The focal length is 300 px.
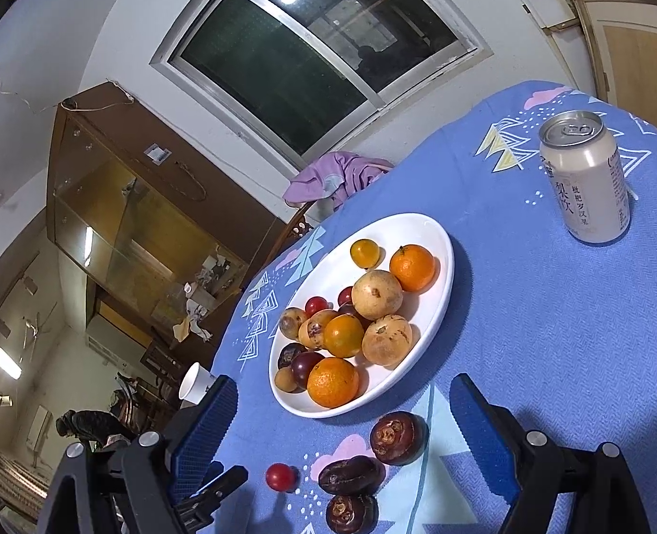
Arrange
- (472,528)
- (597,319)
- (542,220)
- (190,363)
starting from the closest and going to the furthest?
(472,528)
(597,319)
(542,220)
(190,363)

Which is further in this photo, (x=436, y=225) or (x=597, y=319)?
(x=436, y=225)

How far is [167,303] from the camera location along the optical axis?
179.3 centimetres

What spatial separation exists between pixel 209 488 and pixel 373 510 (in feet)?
0.48

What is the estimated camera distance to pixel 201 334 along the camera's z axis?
4.969 feet

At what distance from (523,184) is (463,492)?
30.1 centimetres

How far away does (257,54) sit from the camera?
3.914ft

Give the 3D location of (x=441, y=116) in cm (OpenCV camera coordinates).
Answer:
(48.9, -68.5, 112.7)

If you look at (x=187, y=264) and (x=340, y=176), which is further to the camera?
(x=187, y=264)

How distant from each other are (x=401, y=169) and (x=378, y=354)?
0.40m

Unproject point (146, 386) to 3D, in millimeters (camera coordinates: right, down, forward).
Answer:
(-2703, 1660, 3463)

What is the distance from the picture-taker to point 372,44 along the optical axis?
1.07 metres

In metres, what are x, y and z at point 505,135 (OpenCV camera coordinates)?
(0.237, -0.189, 0.324)

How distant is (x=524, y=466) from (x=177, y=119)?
175.2 centimetres

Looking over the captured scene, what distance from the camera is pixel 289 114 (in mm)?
1414

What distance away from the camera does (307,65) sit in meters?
1.21

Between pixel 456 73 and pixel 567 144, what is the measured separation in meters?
1.21

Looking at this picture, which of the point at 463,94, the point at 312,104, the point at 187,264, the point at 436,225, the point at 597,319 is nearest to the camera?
the point at 597,319

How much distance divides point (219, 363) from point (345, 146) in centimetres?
116.3

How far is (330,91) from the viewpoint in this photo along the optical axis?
1.29 meters

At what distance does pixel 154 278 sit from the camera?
1.62 meters

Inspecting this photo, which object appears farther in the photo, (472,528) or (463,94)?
(463,94)

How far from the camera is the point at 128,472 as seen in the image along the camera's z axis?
4.8 cm
